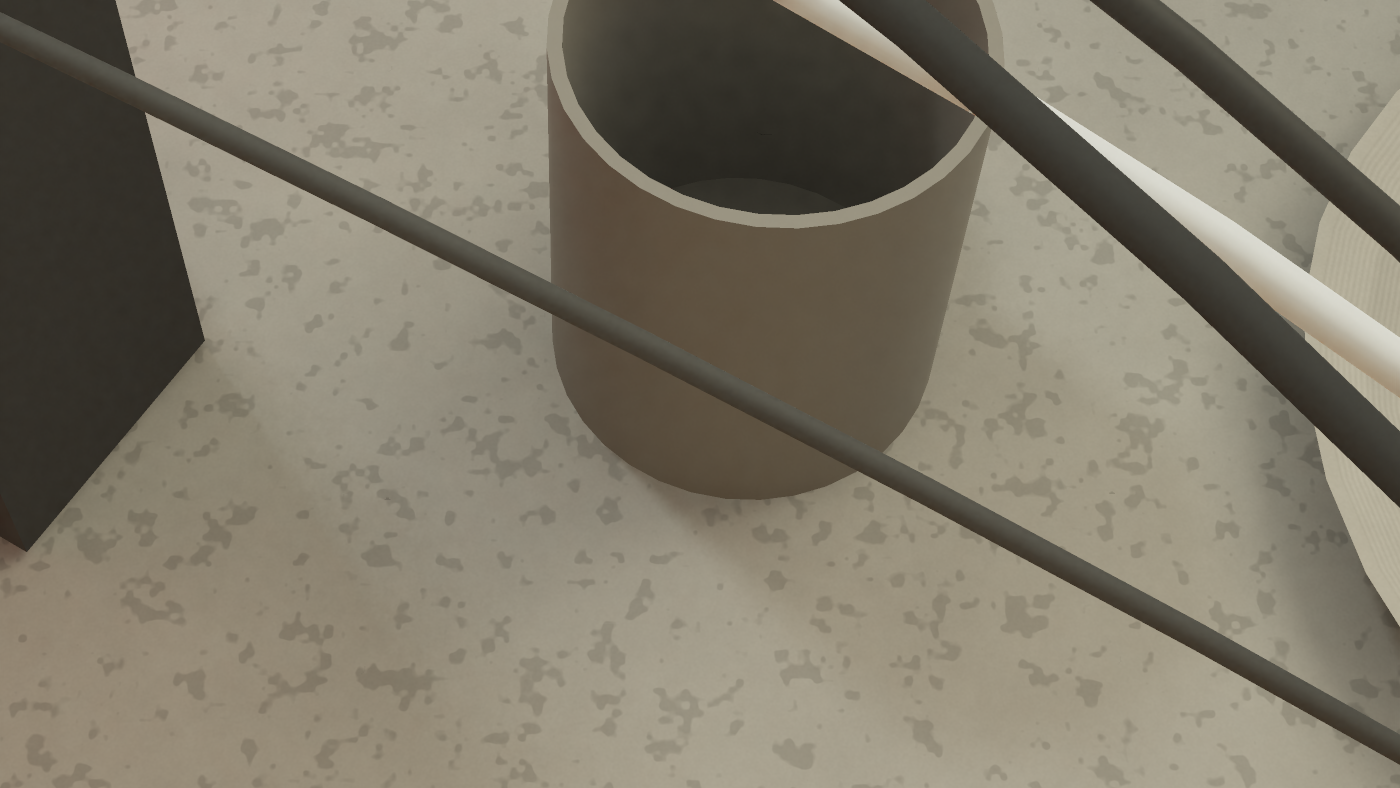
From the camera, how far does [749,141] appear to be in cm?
54.4

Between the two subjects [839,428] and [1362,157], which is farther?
[1362,157]

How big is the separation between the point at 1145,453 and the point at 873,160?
0.301 ft

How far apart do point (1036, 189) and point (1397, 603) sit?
0.140m

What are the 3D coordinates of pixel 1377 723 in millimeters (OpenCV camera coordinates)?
(78, 38, 265)

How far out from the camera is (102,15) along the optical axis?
1.397 feet

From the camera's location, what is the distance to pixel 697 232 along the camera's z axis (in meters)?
0.431

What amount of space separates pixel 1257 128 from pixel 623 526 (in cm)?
26.0

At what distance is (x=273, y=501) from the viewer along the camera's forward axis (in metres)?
0.511

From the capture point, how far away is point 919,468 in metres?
0.522

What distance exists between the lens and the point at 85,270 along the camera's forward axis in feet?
1.524

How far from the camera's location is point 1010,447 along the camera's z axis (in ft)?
1.726

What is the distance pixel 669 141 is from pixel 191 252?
0.381 ft

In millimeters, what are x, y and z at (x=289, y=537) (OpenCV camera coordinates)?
(-90, 32, 506)

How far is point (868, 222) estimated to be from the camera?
42.9 cm

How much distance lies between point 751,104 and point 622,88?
3.8 cm

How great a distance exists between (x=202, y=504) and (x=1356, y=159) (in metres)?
0.279

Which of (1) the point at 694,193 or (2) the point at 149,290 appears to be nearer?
(2) the point at 149,290

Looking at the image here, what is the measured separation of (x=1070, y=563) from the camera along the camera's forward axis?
0.258m

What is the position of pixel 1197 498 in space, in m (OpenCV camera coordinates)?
(0.113, 0.024, 0.521)

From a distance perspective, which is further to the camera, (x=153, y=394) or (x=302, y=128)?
(x=302, y=128)
